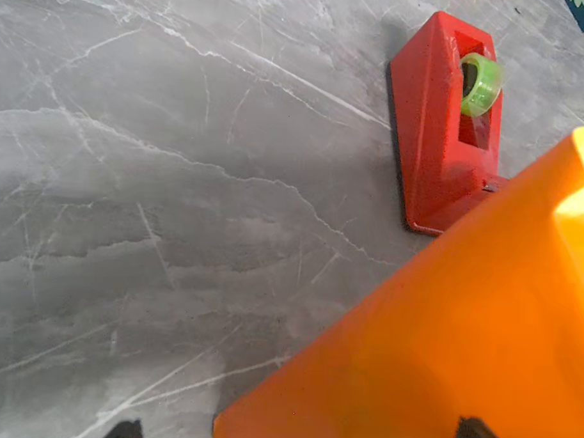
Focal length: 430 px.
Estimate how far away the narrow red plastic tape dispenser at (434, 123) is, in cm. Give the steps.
Actual span ≈ 8.2 cm
Edge pixels: (392, 127), (501, 118)
Span in the image = sqrt((501 - 392)^2 + (127 - 118)^2) = 109 px
Depth = focal length * actual span / span in the image = 430 * 8.2 / 109 = 32.3 cm
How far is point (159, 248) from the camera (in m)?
0.237
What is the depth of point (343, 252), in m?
0.289
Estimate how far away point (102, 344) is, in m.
0.208
